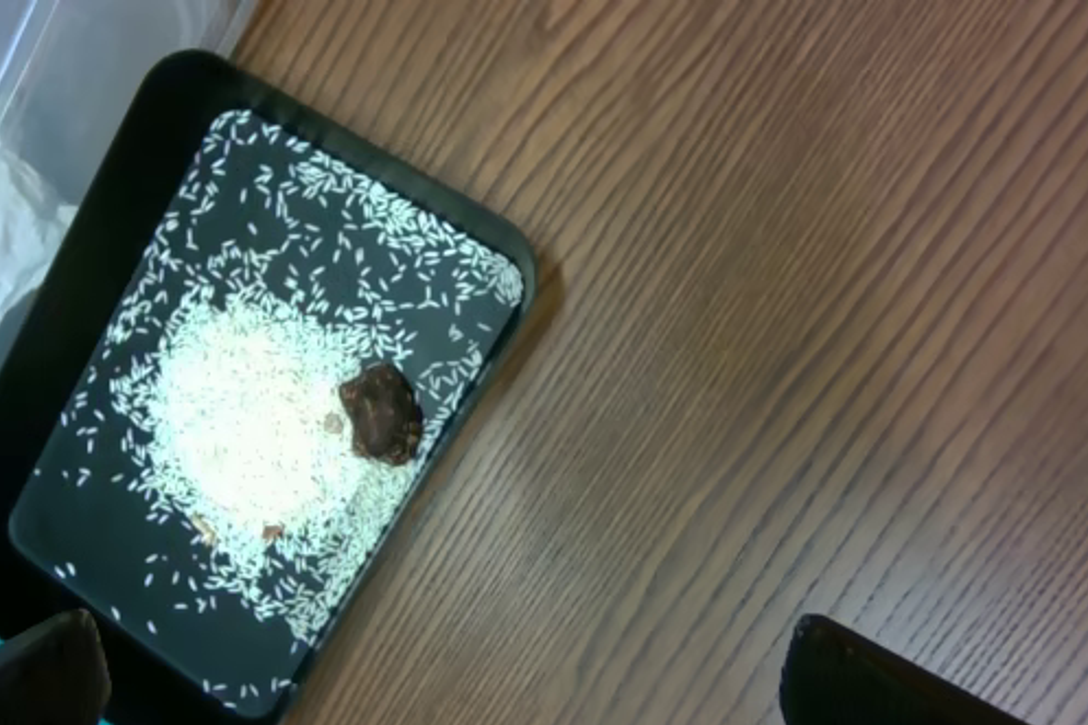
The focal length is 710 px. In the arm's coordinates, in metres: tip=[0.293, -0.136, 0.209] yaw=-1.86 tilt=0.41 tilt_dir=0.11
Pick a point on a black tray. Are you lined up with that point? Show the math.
Black tray: at (36, 518)
Going straight down, the gripper lands at: (528, 447)
Offset right in the picture: about -0.247 m
Offset up in the picture: about -0.043 m
Picture right, in the arm's axes = (cos(yaw), sin(yaw)) = (cos(-1.86), sin(-1.86)) = (-0.285, -0.958)
Picture up, in the arm's axes = (-sin(yaw), cos(yaw)) = (0.958, -0.285)
Move = offset right * picture right + offset up * picture up = -0.247 * (-0.285, -0.958) + (-0.043) * (0.958, -0.285) = (0.029, 0.249) m
Goal = tip + move = (0.293, -0.136) + (0.029, 0.249) = (0.322, 0.113) m
Length of the move = sqrt(0.029^2 + 0.249^2) = 0.251 m
Lined up (within 0.02 m)? 0.251 >= 0.02, so no
